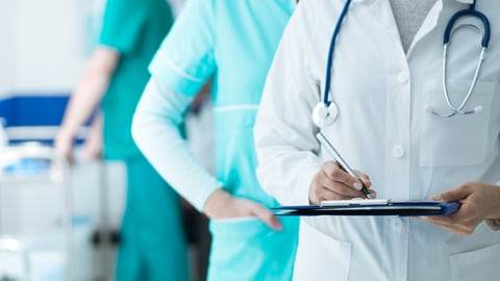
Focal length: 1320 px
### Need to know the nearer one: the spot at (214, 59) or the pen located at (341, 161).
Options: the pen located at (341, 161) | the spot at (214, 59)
the pen located at (341, 161)

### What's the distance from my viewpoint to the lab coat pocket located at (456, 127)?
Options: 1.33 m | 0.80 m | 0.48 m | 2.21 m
2.21 m

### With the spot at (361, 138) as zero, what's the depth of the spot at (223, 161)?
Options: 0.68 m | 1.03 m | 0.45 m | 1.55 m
0.45 m

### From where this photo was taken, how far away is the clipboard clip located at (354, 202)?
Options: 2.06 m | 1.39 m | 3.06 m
2.06 m

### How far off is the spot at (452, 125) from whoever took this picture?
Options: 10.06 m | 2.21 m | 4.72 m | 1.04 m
2.21 m

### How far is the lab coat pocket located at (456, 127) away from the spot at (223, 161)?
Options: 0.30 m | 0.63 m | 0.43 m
0.63 m

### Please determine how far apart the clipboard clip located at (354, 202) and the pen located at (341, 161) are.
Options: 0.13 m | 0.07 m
0.13 m

